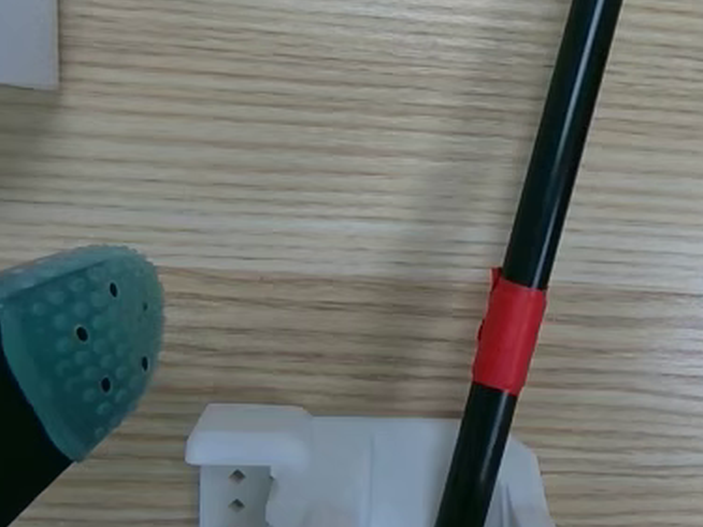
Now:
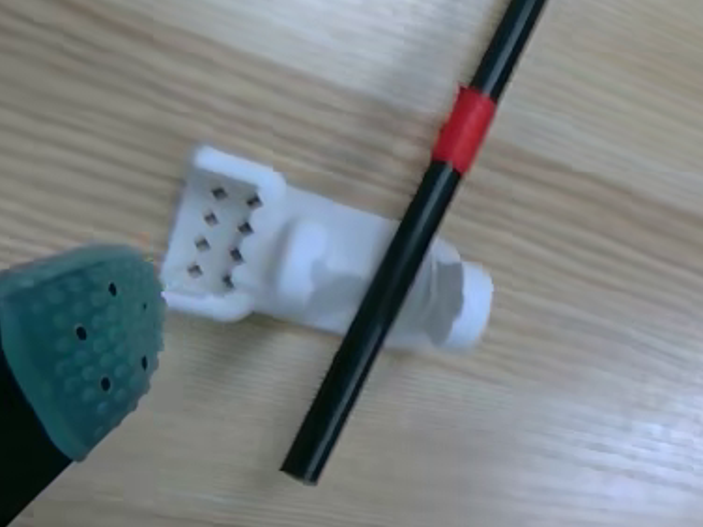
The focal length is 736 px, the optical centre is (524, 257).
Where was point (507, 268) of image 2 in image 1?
[605, 429]
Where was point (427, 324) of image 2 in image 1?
out of view
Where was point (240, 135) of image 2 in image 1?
[246, 368]
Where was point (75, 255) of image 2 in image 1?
on the gripper
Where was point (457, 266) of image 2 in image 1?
out of view
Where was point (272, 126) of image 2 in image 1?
[280, 347]
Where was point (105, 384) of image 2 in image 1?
on the gripper
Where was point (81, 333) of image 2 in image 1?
on the gripper
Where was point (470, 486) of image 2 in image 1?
out of view
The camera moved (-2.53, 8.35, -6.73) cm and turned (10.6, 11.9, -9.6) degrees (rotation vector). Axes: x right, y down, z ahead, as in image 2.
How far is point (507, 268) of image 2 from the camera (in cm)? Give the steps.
In image 1: (605, 429)
Lens distortion: small
Without the rotation = (605, 429) rotated by (-10.6, -11.9, 9.6) degrees = (408, 580)
Shift in y = 580 - 268 = 312 px
Pixels from centre = 580 - 257 = 323 px
Depth = (focal length × move down - pixels from centre × move ahead) / shift = (736 × 8.35 - 323 × (-6.73)) / 312 = (6145.6 - (-2173.79)) / 312 = 8319.39 / 312 = 26.7 cm
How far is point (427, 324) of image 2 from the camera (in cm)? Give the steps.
In image 1: out of view, so can't triangulate
Depth ≈ 20.9 cm
